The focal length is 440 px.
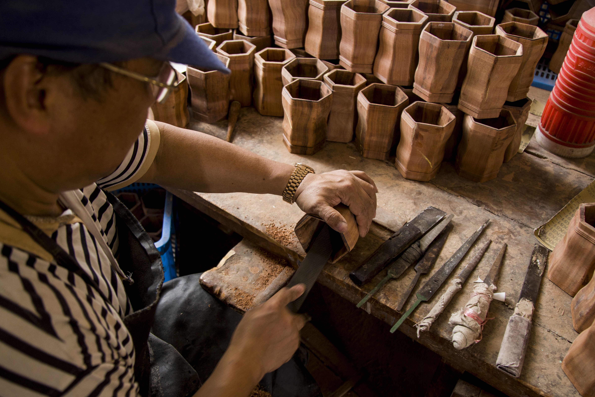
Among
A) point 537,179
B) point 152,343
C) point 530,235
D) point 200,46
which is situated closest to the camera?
point 200,46

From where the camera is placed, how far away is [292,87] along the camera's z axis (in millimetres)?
2263

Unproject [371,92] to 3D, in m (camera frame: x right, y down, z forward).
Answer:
(0.37, -0.53, 2.29)

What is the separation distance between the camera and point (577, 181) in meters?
2.25

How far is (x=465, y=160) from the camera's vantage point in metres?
2.17

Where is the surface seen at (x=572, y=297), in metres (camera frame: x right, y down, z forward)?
(1.00, 0.36, 1.64)

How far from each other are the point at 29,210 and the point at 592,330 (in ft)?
4.89

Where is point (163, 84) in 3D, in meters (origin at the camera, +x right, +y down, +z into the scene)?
(-0.28, -0.23, 0.92)

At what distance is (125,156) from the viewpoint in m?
1.37

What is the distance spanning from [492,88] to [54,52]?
1.80 metres

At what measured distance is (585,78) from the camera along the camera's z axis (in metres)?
2.15

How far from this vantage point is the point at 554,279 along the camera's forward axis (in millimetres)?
1689

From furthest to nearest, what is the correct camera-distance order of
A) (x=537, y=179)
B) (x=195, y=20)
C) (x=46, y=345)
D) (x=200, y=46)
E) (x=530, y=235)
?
(x=195, y=20), (x=537, y=179), (x=530, y=235), (x=200, y=46), (x=46, y=345)

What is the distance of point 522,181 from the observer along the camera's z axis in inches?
87.9

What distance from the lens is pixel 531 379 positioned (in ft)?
4.57

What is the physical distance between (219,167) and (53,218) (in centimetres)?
87

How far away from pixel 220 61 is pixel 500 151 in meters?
1.55

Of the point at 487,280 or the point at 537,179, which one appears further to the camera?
the point at 537,179

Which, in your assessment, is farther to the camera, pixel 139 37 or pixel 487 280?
pixel 487 280

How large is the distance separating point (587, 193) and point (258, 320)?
176cm

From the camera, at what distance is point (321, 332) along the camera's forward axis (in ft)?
9.17

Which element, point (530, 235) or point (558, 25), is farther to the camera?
point (558, 25)

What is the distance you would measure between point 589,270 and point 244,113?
6.11 ft
